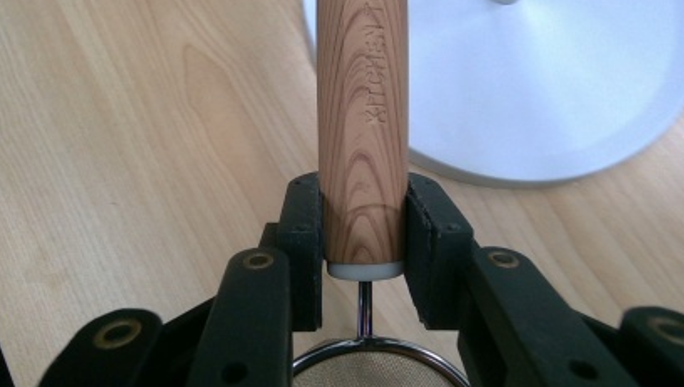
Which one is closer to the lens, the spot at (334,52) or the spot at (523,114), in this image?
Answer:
the spot at (334,52)
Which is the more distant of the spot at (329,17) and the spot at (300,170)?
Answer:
the spot at (300,170)
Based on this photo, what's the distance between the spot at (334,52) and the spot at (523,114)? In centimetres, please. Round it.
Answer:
12 centimetres
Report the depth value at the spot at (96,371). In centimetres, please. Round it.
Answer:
5 centimetres
